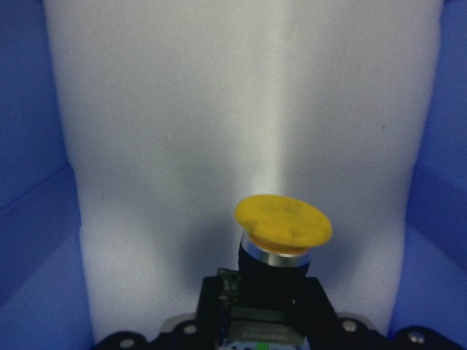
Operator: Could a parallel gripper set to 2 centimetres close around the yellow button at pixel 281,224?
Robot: Nope
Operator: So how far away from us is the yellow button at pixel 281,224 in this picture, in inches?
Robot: 5.6
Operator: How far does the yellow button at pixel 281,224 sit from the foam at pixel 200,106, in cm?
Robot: 6.7
